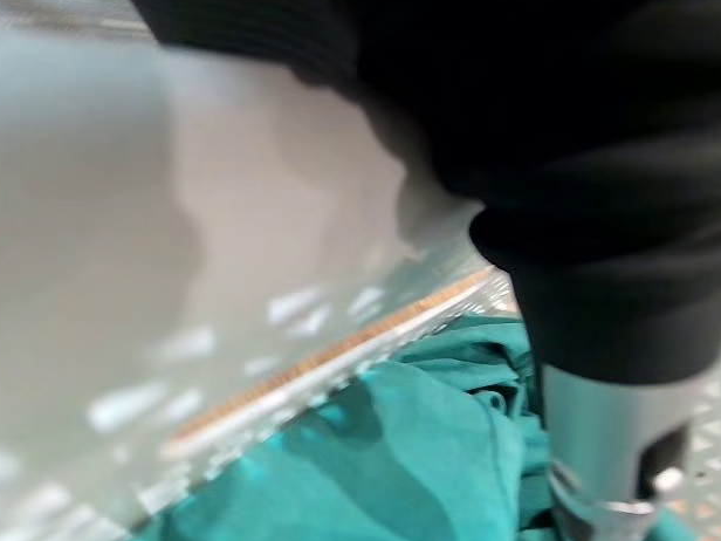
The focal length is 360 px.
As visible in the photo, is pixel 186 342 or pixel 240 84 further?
pixel 186 342

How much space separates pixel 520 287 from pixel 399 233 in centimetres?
3.1

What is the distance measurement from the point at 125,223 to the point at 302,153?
30mm

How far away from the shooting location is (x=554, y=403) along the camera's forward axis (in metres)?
0.09

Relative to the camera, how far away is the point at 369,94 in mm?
54

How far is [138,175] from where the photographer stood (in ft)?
0.18

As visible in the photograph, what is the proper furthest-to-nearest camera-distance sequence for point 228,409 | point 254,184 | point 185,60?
1. point 228,409
2. point 254,184
3. point 185,60

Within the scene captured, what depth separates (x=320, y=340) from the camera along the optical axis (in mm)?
101

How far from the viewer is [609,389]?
0.07 meters

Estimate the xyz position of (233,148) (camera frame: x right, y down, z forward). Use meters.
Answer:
(-0.019, -0.018, 0.055)

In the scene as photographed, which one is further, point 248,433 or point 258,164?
point 248,433

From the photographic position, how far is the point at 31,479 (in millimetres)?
70

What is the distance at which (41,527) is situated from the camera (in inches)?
3.34

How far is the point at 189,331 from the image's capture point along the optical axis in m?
0.07

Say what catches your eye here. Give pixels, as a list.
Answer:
- teal cloth (379, 460)

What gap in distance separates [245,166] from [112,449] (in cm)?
7.0

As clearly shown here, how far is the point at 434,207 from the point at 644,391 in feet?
0.18

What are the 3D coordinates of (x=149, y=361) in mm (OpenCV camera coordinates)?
(-42, 18, 72)
